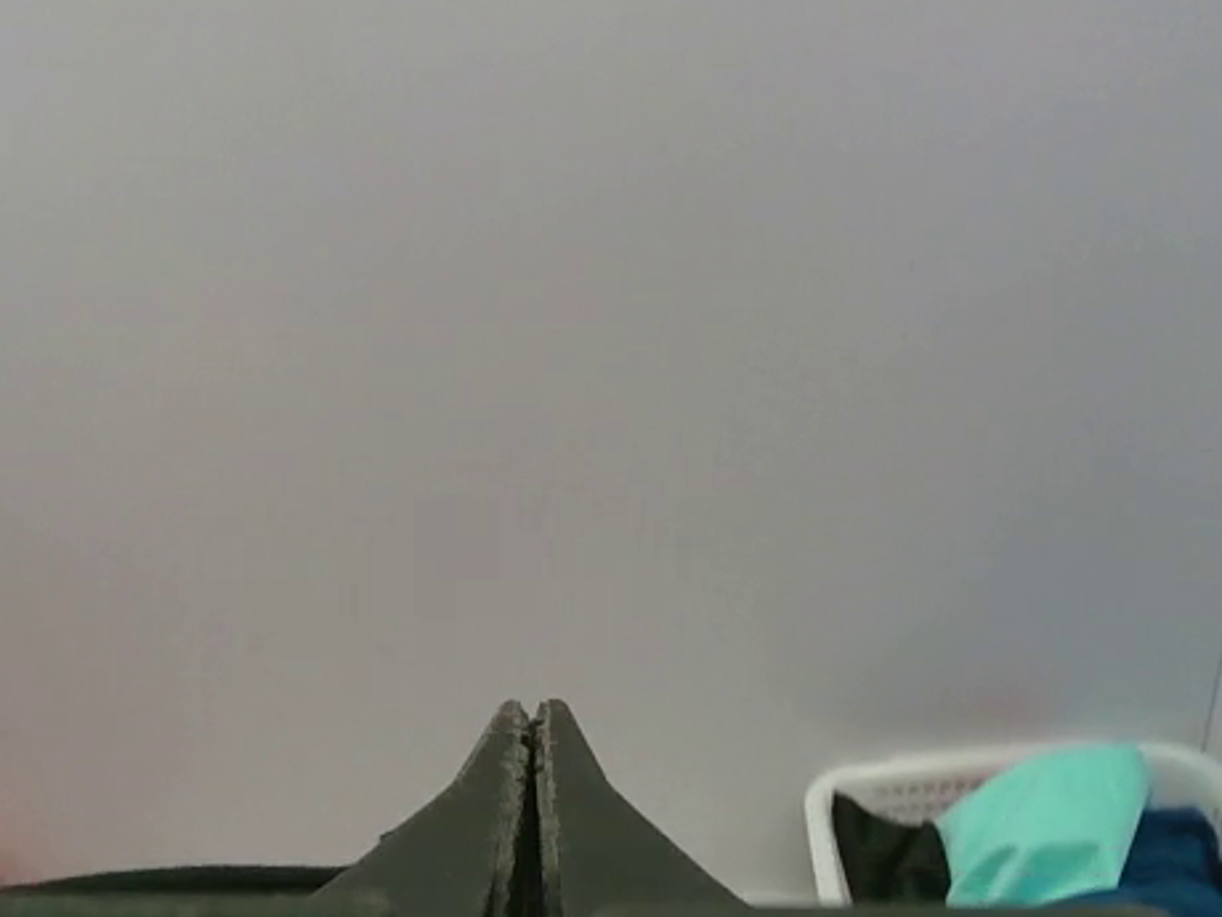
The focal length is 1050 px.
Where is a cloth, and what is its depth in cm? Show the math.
Position in the image: (893, 859)
Opposite edges: (838, 849), (941, 849)
Span in the image = 941 - 838 = 103 px
Actual span: about 6.3 cm
Distance from the camera = focal length * actual span / span in the image = 1050 * 6.3 / 103 = 64.2 cm
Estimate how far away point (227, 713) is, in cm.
73.5
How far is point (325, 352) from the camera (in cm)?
59.4
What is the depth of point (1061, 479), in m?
0.598
